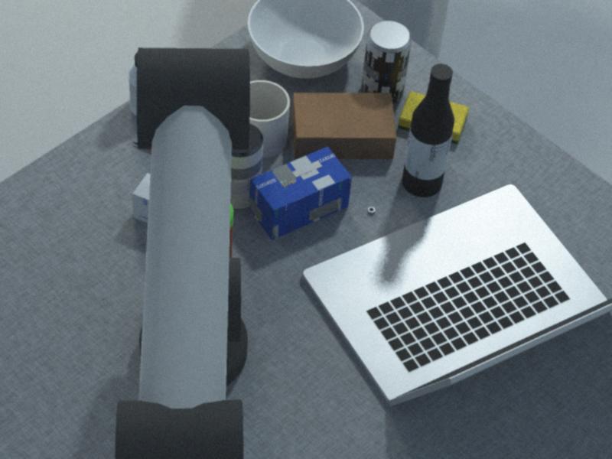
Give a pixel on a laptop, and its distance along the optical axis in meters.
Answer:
(454, 294), 2.120 meters

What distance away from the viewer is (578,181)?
7.475 ft

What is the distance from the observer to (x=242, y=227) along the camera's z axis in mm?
2189

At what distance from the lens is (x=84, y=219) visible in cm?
218.1

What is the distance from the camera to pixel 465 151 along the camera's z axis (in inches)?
90.68

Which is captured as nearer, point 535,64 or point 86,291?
point 86,291

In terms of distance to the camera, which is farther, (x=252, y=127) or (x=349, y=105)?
(x=349, y=105)

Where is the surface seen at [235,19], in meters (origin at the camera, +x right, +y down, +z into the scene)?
(-0.156, -0.462, 3.389)

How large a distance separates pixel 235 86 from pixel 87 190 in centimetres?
66.4

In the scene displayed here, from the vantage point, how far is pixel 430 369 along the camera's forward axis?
204.2 cm

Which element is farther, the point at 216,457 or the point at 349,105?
the point at 349,105

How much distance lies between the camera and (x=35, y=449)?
194.8cm

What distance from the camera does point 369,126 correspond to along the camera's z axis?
7.409ft

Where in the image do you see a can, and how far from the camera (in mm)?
(386, 60), 2269 mm

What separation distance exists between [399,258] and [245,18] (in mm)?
1361

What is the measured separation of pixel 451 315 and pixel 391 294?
0.088m

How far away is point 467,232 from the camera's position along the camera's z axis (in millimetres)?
2191

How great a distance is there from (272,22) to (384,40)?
0.228 metres

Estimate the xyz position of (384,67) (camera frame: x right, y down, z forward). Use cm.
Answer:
(11.6, -24.0, 228.2)
